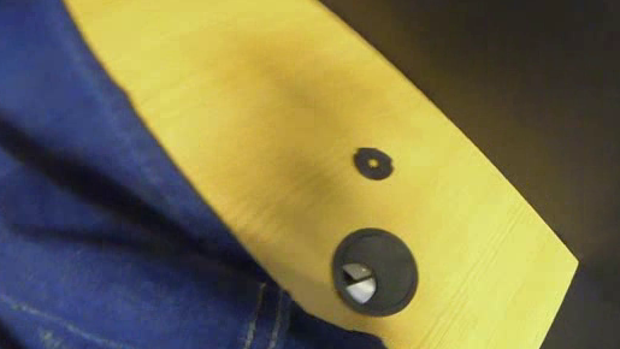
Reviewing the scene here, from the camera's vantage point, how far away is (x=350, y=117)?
28.6 cm

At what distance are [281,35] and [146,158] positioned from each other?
0.153m

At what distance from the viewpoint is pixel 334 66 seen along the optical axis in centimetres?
30.1

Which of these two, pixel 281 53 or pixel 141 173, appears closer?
pixel 141 173

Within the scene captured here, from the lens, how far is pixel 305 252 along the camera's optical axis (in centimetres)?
23.4

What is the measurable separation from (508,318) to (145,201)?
0.915 feet

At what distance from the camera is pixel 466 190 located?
0.944ft

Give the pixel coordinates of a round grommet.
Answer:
[376, 272]

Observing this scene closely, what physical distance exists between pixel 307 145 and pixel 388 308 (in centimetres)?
13.5

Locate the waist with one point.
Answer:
(265,348)

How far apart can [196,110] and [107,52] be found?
3.93 inches

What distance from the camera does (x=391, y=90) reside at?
1.009 ft

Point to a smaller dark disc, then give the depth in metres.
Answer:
(373, 164), 0.274 metres

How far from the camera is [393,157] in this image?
0.920ft

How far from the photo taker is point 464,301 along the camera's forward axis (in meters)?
0.250

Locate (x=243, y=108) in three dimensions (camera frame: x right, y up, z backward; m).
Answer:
(-0.047, 0.052, -0.264)

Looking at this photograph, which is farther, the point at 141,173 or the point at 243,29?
the point at 243,29

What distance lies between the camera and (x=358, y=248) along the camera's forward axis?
24.5 cm

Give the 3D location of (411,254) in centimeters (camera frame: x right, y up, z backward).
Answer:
(6.8, -6.2, -25.3)
